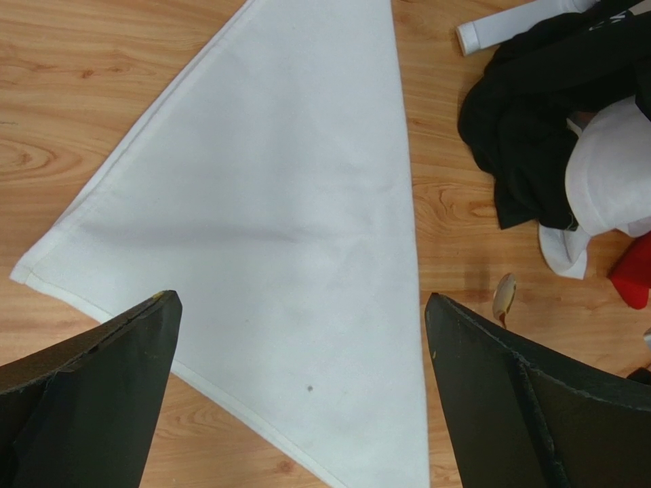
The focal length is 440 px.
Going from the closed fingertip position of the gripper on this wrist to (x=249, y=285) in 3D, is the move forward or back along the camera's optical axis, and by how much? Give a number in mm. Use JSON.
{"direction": "forward", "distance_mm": 225}

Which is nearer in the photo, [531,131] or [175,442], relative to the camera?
[175,442]

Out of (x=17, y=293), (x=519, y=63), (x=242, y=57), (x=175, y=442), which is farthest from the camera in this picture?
(x=519, y=63)

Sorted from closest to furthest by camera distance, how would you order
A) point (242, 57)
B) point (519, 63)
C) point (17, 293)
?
point (17, 293)
point (242, 57)
point (519, 63)

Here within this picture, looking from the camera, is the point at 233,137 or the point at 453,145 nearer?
the point at 233,137

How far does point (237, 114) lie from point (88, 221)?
0.147 metres

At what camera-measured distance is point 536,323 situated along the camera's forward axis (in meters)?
0.522

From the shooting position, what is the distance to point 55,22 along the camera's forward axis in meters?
0.314

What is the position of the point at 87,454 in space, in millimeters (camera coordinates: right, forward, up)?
(-48, 85, -42)

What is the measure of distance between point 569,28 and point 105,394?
0.548 meters

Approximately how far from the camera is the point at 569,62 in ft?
1.277

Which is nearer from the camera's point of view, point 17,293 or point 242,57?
point 17,293

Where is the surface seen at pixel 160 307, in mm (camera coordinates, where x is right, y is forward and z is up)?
(-48, 126, -19)

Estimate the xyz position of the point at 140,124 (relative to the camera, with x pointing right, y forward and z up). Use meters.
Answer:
(-0.146, 0.338, 0.094)

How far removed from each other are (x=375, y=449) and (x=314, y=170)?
27.3 centimetres

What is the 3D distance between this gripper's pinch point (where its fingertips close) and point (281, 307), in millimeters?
242

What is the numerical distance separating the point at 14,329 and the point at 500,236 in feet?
1.525

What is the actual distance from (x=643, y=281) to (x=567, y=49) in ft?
1.038

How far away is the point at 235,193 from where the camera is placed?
1.211ft

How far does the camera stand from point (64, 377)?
7.7cm

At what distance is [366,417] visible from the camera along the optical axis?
42.2cm

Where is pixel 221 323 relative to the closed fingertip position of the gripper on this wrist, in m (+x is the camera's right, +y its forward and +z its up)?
(-0.079, 0.214, -0.046)

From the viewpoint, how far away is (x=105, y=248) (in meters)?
0.322

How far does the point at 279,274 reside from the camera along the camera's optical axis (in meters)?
0.385

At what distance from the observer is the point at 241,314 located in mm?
370

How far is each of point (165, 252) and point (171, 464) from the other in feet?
0.563

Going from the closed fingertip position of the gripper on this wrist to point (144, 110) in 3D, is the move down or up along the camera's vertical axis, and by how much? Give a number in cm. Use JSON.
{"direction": "up", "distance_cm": 12.6}
